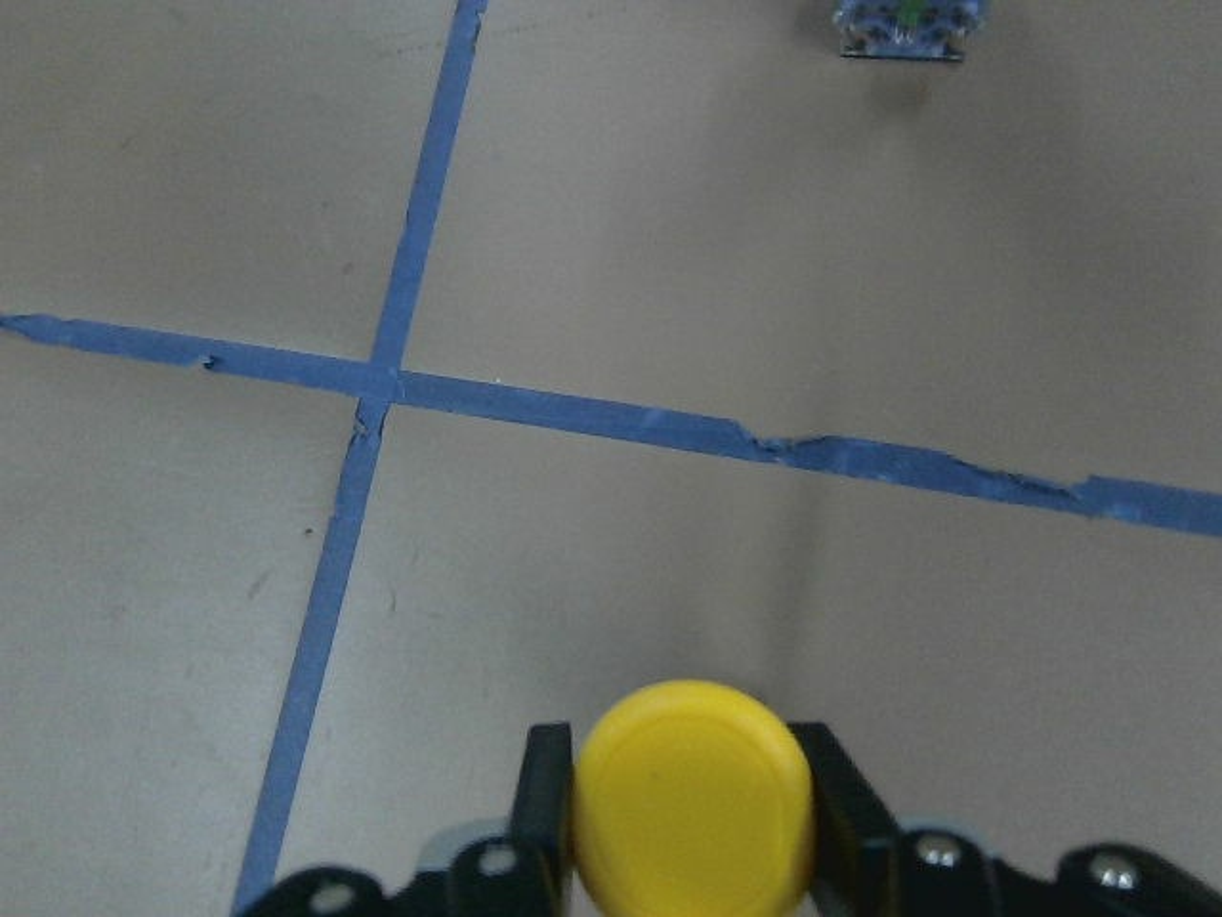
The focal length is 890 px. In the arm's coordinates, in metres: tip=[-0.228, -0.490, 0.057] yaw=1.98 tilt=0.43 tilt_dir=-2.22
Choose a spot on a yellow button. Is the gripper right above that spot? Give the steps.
Yellow button: at (694, 801)
Going straight down, the gripper lands at: (680, 778)
Gap right in the picture ≈ 0.004 m
Gap up in the picture ≈ -0.003 m
Picture right, in the arm's axes = (cos(yaw), sin(yaw)) = (cos(1.98), sin(1.98)) = (-0.398, 0.917)
Picture up, in the arm's axes = (-sin(yaw), cos(yaw)) = (-0.917, -0.398)
Move = gap right × picture right + gap up × picture up = 0.004 × (-0.398, 0.917) + (-0.003) × (-0.917, -0.398) = (0.001, 0.005) m
Target = tip + move = (-0.228, -0.490) + (0.001, 0.005) = (-0.227, -0.485) m
Length of the move = √(0.001² + 0.005²) = 0.005 m
Lined up (within 0.02 m)? 0.005 < 0.02, so yes
